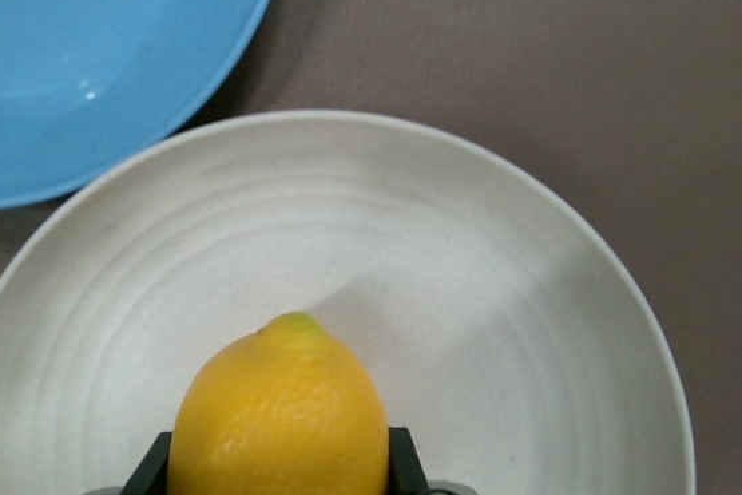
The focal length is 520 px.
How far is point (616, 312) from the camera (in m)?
0.151
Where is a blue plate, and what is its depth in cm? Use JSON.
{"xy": [44, 59], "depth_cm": 16.8}
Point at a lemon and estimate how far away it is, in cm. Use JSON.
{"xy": [280, 454], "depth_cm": 11.8}
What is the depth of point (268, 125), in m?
0.143
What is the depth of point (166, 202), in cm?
15.3
